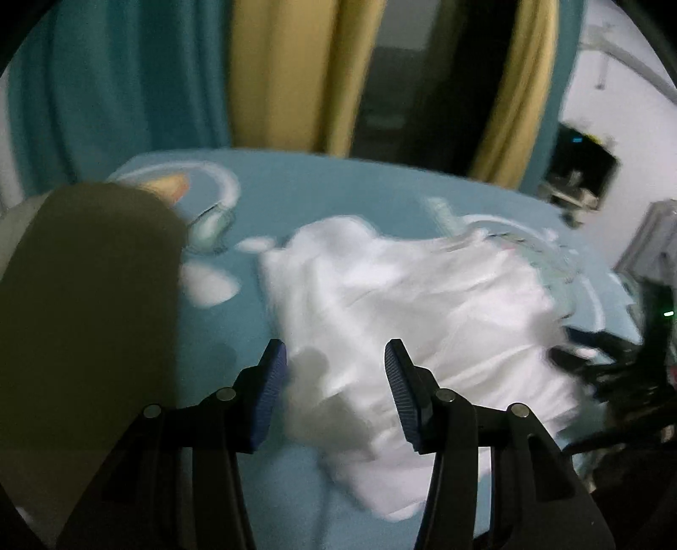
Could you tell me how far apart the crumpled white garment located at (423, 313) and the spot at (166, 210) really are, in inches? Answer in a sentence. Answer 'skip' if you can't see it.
They're about 10.0 inches apart.
